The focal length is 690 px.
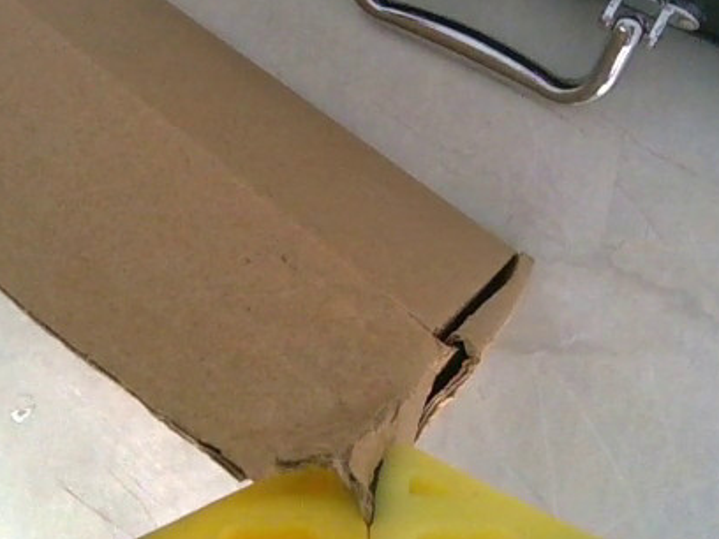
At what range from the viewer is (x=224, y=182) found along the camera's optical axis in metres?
0.111

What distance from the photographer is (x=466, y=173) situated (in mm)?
248

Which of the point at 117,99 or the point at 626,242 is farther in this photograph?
the point at 626,242

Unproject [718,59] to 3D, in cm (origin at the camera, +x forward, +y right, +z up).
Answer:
(23.2, 12.2, 7.2)

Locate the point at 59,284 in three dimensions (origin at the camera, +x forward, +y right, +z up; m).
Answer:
(0.099, -0.043, -0.002)

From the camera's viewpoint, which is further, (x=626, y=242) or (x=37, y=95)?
(x=626, y=242)

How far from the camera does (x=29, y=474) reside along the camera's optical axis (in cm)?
28.0

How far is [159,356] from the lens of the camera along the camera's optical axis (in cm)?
9.6

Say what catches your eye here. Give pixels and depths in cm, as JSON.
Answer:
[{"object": "handle", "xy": [466, 41], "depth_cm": 23.9}, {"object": "box", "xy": [101, 192], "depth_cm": 10.7}]

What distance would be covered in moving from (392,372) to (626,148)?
0.573 ft

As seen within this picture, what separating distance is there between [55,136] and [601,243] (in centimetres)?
18.5

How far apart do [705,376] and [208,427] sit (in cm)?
19.5

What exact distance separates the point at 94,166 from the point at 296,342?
44 millimetres

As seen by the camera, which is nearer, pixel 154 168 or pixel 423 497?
pixel 423 497

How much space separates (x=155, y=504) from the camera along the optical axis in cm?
26.9

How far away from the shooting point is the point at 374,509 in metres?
0.075

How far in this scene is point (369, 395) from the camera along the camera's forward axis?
0.095 metres

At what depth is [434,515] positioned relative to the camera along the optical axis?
2.92 inches
